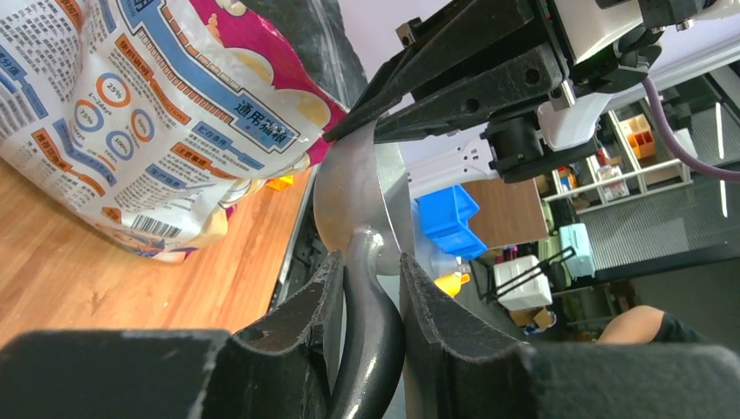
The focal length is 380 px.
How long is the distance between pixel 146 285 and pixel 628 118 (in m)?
4.90

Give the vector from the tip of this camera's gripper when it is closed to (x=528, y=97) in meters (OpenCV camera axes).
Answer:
(0.077, -0.075, 0.038)

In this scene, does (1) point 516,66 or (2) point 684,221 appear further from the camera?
(2) point 684,221

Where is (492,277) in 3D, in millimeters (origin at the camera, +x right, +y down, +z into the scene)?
(1144, 635, 3728)

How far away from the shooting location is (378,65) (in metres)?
0.80

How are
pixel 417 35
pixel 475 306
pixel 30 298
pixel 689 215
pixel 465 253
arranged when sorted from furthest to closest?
1. pixel 689 215
2. pixel 475 306
3. pixel 465 253
4. pixel 30 298
5. pixel 417 35

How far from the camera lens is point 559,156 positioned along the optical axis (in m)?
0.50

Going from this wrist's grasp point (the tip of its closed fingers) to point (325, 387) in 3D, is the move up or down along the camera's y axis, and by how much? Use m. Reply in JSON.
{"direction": "down", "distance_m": 0.019}

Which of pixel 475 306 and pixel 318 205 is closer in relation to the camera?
pixel 318 205

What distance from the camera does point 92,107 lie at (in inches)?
11.08

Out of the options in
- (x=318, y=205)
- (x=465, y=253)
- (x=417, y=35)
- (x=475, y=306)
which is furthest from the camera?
(x=475, y=306)

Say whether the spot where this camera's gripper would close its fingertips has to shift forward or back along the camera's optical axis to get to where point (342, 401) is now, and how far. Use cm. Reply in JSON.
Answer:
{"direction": "back", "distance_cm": 6.0}

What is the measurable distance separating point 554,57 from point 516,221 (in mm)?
3446

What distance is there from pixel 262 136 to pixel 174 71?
7.9cm

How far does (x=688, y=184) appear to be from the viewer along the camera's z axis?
3.71 metres

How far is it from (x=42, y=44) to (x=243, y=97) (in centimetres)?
16.3

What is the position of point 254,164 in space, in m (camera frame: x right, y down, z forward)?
(-0.107, -0.042, 0.328)

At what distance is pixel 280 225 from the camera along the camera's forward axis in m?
0.63

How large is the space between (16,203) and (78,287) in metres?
0.10

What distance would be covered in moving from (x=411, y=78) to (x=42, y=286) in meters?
0.40

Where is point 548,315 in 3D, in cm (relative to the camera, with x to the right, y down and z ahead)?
(174.6, 104.5, 382.1)

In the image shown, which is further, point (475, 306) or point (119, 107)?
point (475, 306)

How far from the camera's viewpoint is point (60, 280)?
0.37 metres

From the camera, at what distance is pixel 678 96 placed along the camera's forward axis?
156.63 inches

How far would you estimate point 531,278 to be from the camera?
345.6 centimetres

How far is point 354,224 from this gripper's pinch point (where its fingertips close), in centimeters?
2.3

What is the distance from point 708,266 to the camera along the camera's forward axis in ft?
11.43
